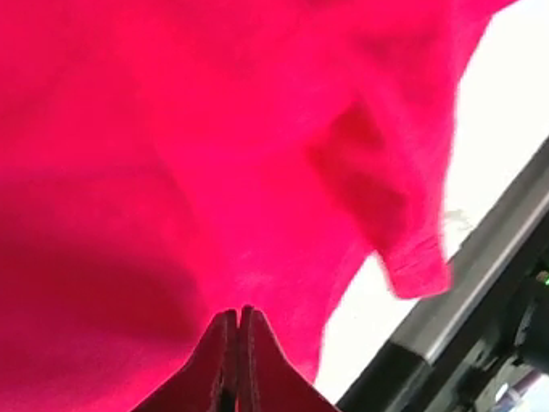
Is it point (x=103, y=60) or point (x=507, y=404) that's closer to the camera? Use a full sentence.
From the camera's viewpoint, the closer of point (x=103, y=60) and point (x=507, y=404) is point (x=103, y=60).
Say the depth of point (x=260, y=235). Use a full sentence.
The camera depth at point (x=260, y=235) is 15.3 centimetres.
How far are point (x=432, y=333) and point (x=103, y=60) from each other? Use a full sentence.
Point (x=432, y=333) and point (x=103, y=60) sit about 21.3 centimetres from each other.
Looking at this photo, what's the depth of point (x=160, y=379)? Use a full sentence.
The distance from the camera to point (x=160, y=379) comes out to 14.5 centimetres.
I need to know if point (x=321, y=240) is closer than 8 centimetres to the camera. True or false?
false
